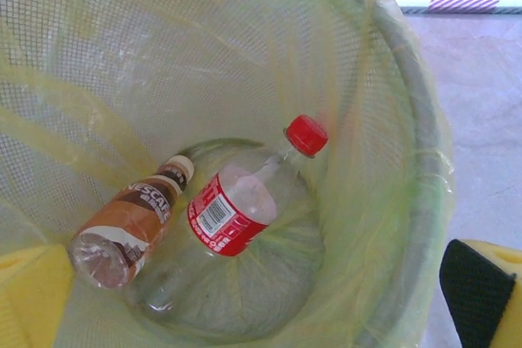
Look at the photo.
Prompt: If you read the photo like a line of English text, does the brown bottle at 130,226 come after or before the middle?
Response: Before.

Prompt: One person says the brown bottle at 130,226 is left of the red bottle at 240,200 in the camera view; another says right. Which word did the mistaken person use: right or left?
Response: Right.

